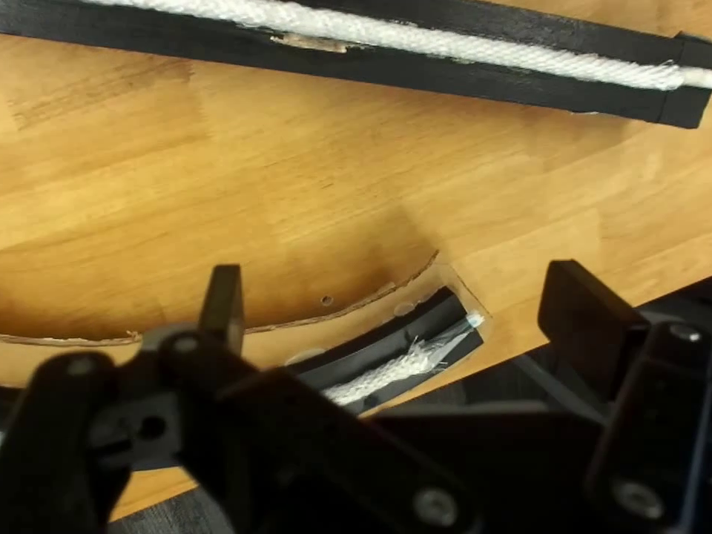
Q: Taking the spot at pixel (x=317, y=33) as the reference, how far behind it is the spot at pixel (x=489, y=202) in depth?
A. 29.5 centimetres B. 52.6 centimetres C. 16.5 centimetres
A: C
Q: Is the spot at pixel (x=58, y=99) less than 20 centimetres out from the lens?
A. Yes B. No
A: B
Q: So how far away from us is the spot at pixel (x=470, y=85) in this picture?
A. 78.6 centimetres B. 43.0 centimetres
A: B
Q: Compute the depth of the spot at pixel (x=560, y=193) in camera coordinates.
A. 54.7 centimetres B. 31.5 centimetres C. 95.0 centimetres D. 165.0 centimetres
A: A
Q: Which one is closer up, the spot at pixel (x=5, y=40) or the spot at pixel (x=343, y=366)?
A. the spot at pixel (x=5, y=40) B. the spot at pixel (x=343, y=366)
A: A
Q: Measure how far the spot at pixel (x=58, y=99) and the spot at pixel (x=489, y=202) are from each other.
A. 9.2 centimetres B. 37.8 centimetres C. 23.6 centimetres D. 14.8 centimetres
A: B
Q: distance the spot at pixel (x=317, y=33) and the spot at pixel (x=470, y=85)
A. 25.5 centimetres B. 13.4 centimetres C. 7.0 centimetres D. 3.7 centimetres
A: B
